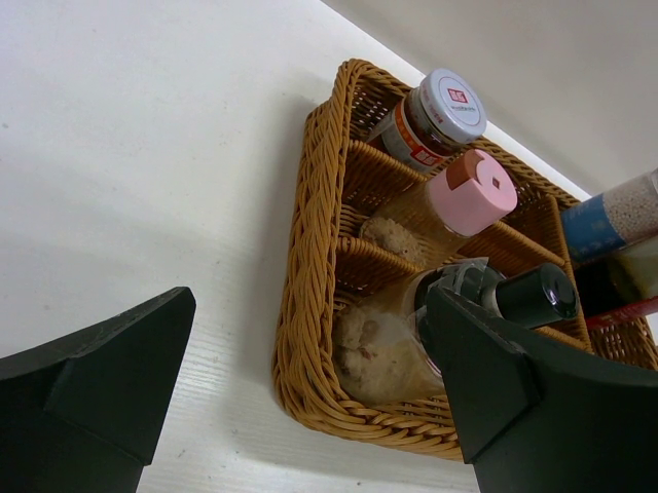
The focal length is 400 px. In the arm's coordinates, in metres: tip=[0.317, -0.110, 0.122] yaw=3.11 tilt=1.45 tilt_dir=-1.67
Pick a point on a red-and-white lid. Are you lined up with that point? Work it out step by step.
Red-and-white lid: at (447, 103)
Going straight down, the gripper lands at: (210, 365)
Offset right in the picture ≈ 0.111 m
Offset up in the picture ≈ 0.182 m
Picture right, in the arm's axes = (cos(yaw), sin(yaw)) = (cos(3.11), sin(3.11)) = (-1.000, 0.032)
Picture up, in the arm's axes = (-sin(yaw), cos(yaw)) = (-0.032, -1.000)
Move = offset right × picture right + offset up × picture up = 0.111 × (-1.000, 0.032) + 0.182 × (-0.032, -1.000) = (-0.117, -0.178) m
Target = tip + move = (0.317, -0.110) + (-0.117, -0.178) = (0.200, -0.288) m
Length of the move = √((-0.117)² + (-0.178)²) = 0.213 m
Lined up (within 0.02 m)? 0.213 ≥ 0.02, so no
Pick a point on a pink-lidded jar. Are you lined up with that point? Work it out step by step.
Pink-lidded jar: at (469, 195)
Going straight down, the gripper lands at: (210, 365)
Offset right in the picture ≈ 0.106 m
Offset up in the picture ≈ 0.090 m
Picture right, in the arm's axes = (cos(yaw), sin(yaw)) = (cos(3.11), sin(3.11)) = (-1.000, 0.032)
Picture up, in the arm's axes = (-sin(yaw), cos(yaw)) = (-0.032, -1.000)
Move = offset right × picture right + offset up × picture up = 0.106 × (-1.000, 0.032) + 0.090 × (-0.032, -1.000) = (-0.109, -0.087) m
Target = tip + move = (0.317, -0.110) + (-0.109, -0.087) = (0.208, -0.197) m
Length of the move = √((-0.109)² + (-0.087)²) = 0.139 m
Lined up (within 0.02 m)? 0.139 ≥ 0.02, so no
